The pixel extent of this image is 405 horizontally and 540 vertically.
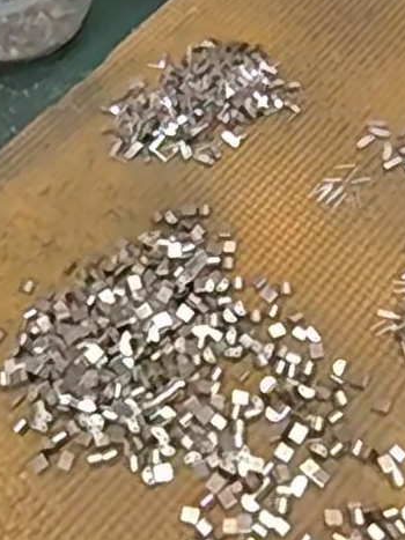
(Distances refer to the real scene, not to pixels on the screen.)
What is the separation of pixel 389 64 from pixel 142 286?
0.168m

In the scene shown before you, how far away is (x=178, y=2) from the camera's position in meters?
0.440

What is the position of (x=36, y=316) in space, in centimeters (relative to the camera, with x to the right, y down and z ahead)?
(-6.9, 1.9, 35.8)

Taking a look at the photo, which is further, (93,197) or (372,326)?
(93,197)

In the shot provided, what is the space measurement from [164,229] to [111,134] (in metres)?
0.060

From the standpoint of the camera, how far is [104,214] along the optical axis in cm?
38.5

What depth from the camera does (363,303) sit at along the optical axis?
0.351 m

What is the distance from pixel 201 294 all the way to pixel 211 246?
0.024 metres

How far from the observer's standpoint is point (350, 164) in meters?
0.383

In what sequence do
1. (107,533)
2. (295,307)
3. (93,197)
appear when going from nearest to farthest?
(107,533) → (295,307) → (93,197)

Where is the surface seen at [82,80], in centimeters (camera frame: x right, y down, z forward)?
(-6.1, -9.7, 42.2)

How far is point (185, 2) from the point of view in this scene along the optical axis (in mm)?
440

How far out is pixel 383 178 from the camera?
1.240 ft

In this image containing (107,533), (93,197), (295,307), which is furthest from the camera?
(93,197)

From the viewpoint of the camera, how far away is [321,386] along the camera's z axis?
33.6cm

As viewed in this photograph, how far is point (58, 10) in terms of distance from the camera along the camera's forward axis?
1.477ft

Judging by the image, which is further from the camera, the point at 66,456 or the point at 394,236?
the point at 394,236

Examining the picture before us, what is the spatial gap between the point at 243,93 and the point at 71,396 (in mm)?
163

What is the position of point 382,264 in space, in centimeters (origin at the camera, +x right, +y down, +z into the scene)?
(7.6, -0.3, 35.9)

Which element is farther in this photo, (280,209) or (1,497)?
(280,209)

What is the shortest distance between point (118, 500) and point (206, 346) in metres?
0.066

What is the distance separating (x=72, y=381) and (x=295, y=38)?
20.5cm

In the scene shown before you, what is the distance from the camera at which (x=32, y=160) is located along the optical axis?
1.313ft
